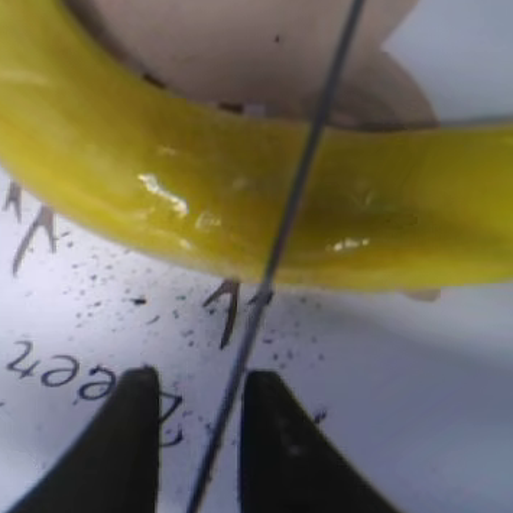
<question>Check whether the camera can see a banana.</question>
<answer>Yes</answer>
<question>If we only count the gripper's forward direction, how far is the thin blade at (302, 159) from the fingertips? No need to be exact. Say it as you would aloud. Don't guess: give "unknown" if it isn't shown.</question>
<answer>Three centimetres</answer>
